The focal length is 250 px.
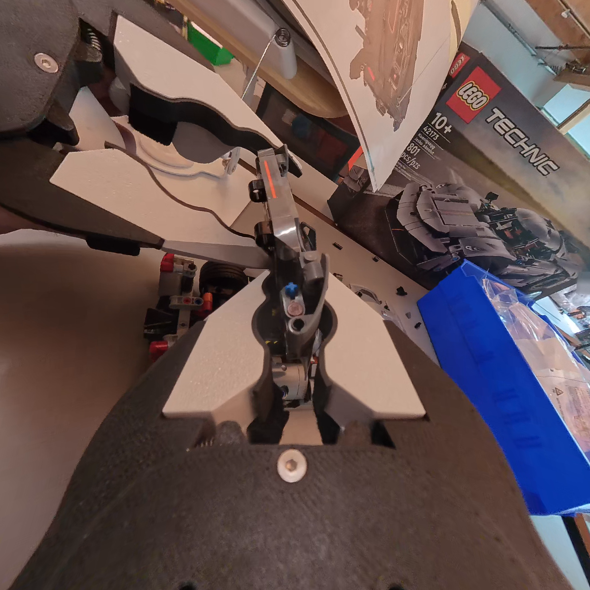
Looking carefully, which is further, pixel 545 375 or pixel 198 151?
pixel 545 375

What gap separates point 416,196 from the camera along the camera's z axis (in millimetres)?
383

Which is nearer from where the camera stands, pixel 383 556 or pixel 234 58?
pixel 383 556

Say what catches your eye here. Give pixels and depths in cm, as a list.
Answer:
- blue bin (494,383): 29.6 cm
- white table (64,319): 17.2 cm
- instruction booklet (383,64): 20.7 cm

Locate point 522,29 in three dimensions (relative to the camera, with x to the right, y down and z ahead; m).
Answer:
(4.459, -5.186, 4.844)

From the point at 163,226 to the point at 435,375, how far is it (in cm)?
11.8

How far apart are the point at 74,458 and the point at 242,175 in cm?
36.5

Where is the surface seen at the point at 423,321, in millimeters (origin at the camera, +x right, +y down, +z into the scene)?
(216, 44, 416)

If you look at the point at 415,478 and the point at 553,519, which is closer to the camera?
the point at 415,478

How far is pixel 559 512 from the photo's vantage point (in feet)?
0.740

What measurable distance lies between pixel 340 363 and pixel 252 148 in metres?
0.132

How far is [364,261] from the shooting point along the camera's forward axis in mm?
430

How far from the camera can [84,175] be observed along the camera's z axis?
9.4 cm

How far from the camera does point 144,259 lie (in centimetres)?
22.7

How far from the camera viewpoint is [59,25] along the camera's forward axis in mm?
88

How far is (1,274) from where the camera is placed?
0.553ft

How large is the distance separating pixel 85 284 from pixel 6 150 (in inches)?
5.24

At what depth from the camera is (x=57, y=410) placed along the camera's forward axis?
0.481 feet
